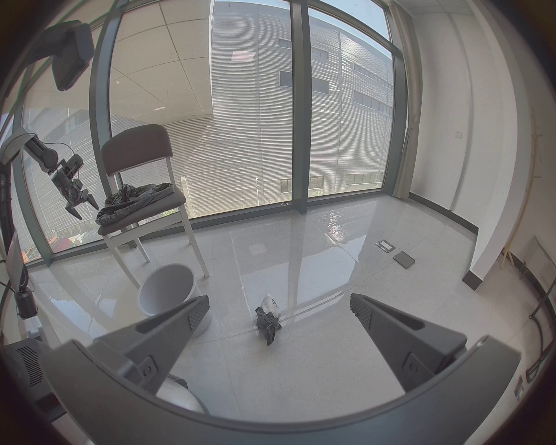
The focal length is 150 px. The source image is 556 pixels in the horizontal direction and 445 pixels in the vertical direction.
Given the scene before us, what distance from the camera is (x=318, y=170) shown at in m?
1.391

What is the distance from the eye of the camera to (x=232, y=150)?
41.30 inches

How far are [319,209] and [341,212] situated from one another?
0.217m

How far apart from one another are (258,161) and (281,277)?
90.3 cm

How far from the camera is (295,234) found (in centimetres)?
107.6

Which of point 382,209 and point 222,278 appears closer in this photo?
point 222,278

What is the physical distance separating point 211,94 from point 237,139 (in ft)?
1.240

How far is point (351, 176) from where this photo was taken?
5.216ft

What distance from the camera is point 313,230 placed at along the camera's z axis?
3.655ft

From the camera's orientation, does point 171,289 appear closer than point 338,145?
Yes

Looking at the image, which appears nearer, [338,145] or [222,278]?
[222,278]

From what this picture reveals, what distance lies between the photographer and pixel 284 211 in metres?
1.374

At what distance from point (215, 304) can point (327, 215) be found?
1.113 meters

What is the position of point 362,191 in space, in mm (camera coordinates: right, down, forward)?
(1078, -395, 1722)

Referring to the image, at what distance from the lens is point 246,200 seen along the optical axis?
1.283 metres

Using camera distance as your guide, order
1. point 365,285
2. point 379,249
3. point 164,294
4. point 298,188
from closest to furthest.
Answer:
point 164,294
point 365,285
point 379,249
point 298,188

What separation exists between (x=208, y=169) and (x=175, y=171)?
0.826 feet

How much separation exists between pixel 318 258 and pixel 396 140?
1966 millimetres

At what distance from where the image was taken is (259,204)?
135.1 centimetres

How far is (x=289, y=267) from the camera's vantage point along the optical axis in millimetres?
806

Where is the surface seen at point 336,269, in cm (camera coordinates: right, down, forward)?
(32.9, 26.0, 77.8)

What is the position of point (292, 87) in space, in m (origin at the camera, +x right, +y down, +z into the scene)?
(0.123, -1.092, 0.958)

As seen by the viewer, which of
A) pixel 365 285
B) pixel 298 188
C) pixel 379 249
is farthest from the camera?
pixel 298 188
